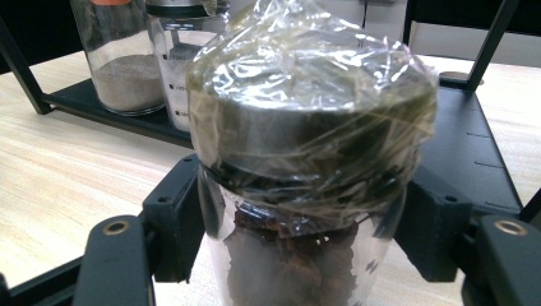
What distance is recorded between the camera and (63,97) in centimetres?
27.7

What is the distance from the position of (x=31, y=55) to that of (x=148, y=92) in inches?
40.07

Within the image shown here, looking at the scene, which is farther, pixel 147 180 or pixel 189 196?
pixel 147 180

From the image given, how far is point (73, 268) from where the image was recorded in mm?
61

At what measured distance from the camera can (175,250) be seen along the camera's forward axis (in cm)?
7.1

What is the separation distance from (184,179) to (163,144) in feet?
0.563

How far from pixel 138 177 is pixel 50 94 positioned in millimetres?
161

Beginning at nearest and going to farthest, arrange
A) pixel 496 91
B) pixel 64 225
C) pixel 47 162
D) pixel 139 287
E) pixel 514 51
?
pixel 139 287 → pixel 64 225 → pixel 47 162 → pixel 496 91 → pixel 514 51

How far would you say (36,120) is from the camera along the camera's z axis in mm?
271

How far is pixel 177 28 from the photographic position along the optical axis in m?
0.184

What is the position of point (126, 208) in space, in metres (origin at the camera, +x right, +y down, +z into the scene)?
(-0.092, 0.035, 0.179)

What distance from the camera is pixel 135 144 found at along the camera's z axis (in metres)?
0.238

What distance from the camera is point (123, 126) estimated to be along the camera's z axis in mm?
251

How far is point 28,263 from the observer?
0.147m

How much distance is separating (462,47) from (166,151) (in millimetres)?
1621

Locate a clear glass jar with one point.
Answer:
(306, 191)

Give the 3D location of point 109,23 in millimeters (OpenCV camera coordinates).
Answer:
(-123, -100, 211)

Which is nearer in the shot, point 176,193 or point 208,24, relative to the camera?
point 176,193
